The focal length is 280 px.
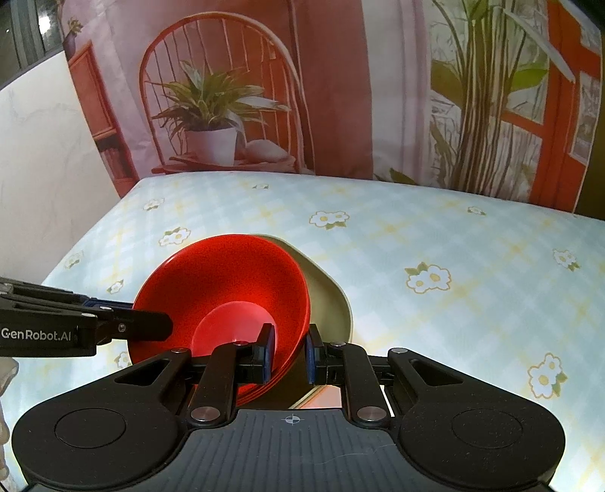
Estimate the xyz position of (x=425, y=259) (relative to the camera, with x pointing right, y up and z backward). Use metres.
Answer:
(0.135, 0.006, -0.265)

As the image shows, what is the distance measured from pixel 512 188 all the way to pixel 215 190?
0.495m

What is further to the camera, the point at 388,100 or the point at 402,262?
the point at 388,100

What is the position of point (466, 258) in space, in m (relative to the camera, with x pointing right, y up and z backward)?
(0.184, 0.007, -0.257)

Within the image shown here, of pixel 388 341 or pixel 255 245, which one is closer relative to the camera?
pixel 255 245

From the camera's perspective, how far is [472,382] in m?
0.062

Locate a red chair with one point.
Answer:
[234, 165]

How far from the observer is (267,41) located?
356mm

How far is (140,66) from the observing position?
455 millimetres

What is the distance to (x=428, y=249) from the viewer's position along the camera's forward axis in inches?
10.80

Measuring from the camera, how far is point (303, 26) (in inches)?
12.59

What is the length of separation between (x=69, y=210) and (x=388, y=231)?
3.644ft

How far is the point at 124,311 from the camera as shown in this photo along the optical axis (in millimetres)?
140

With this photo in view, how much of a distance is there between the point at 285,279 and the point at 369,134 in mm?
365

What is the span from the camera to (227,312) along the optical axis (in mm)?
193

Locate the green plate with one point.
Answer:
[328,295]

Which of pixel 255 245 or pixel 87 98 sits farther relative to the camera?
pixel 87 98

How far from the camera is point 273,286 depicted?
18.0 cm
